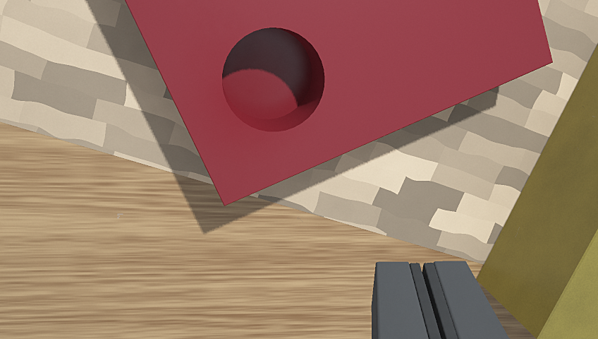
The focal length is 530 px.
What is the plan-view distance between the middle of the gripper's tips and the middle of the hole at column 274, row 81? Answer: 21 millimetres
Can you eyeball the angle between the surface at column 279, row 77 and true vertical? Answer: 90 deg
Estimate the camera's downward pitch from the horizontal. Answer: 72 deg
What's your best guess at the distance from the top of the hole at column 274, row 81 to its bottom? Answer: 36 millimetres
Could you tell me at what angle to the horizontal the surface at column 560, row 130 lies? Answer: 90 deg
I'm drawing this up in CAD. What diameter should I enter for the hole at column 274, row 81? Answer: 49 millimetres
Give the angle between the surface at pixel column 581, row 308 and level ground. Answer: 0 deg
